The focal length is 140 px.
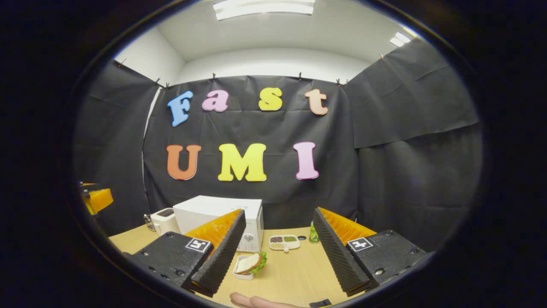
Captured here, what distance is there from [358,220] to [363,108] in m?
1.010

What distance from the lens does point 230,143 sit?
0.974 metres

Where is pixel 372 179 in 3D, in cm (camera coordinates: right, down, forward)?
(67.2, 17.9, 78.0)

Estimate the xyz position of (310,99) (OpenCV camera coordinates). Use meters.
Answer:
(0.300, -0.558, 1.053)

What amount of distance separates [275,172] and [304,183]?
226mm

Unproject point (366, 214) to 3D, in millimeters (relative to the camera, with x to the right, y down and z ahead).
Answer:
(662, 471, 757)

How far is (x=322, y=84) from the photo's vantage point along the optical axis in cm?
109.3

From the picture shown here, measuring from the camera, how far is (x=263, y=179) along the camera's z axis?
95.2 centimetres

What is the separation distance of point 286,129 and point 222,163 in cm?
54.9

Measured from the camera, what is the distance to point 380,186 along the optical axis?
0.691 metres

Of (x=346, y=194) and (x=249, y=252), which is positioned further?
(x=346, y=194)

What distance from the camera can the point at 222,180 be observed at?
0.935m

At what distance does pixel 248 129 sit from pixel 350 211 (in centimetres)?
109.1

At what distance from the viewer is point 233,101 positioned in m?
1.016

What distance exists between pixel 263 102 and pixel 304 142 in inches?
19.42

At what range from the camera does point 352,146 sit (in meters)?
0.997

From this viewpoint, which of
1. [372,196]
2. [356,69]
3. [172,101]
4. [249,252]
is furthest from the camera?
[356,69]

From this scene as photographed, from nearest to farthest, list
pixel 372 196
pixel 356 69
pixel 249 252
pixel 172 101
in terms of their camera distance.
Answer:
pixel 249 252
pixel 372 196
pixel 172 101
pixel 356 69

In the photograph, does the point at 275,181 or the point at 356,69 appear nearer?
the point at 275,181

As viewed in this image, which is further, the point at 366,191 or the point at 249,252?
the point at 366,191

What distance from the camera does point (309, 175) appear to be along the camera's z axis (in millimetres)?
964

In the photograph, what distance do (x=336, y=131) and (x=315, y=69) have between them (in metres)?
0.958

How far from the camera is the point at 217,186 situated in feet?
3.034
